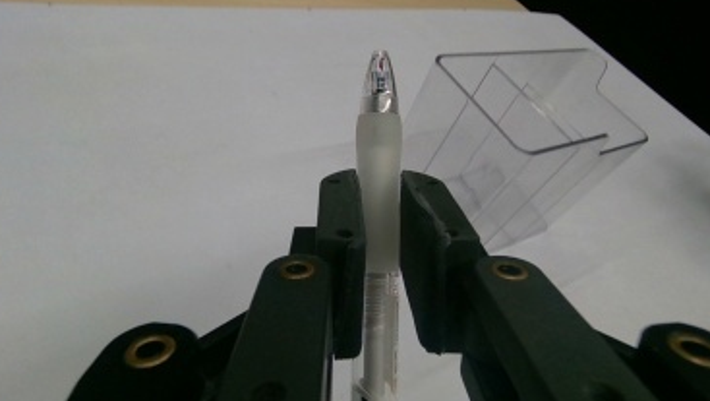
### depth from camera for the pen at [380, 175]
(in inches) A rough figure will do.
Approximately 4 in.

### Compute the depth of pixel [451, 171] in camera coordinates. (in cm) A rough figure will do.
Approximately 19 cm.

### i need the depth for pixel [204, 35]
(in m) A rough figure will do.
Approximately 0.31 m.

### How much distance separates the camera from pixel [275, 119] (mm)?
Approximately 275 mm.

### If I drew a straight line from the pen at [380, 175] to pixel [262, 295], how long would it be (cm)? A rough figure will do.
Approximately 5 cm.

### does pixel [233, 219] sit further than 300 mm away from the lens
No.

